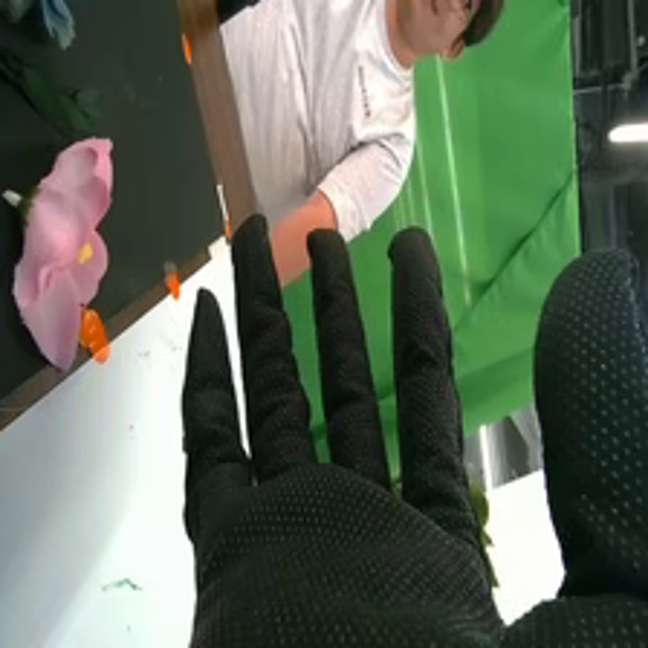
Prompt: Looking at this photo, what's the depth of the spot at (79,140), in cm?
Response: 18.6 cm

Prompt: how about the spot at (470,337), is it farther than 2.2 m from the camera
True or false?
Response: False

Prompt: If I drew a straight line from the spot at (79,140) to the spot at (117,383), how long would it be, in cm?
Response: 8.2 cm

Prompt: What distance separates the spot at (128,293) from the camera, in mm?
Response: 206 mm

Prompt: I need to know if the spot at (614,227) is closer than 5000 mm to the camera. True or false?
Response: True

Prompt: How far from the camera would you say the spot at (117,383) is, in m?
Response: 0.188 m

